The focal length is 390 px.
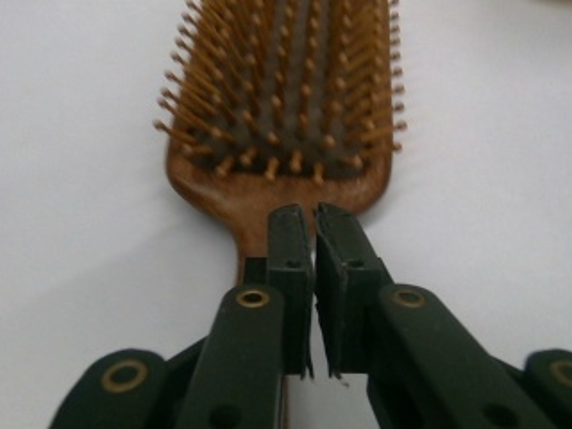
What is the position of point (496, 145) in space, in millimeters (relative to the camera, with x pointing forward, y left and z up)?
(160, -85, 28)

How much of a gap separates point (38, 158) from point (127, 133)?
3.8cm

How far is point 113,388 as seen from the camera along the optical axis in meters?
0.05

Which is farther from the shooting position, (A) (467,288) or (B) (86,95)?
(B) (86,95)

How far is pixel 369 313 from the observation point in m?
0.07

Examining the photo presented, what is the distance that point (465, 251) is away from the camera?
0.462 feet

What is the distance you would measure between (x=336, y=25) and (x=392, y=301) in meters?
0.10

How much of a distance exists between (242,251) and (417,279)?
0.207ft

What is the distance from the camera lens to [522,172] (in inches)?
6.09

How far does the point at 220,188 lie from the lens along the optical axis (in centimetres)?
12.1

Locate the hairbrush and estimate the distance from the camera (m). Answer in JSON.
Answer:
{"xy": [283, 108], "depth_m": 0.119}

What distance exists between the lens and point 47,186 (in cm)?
15.0

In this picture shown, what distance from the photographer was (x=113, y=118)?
0.16 meters

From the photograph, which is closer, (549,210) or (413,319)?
(413,319)

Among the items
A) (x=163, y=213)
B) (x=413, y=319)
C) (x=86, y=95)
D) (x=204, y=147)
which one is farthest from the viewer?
(x=86, y=95)

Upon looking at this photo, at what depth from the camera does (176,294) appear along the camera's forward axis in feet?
0.44

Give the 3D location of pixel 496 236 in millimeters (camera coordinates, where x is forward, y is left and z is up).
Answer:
(143, -76, -8)

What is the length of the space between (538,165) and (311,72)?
10.0cm
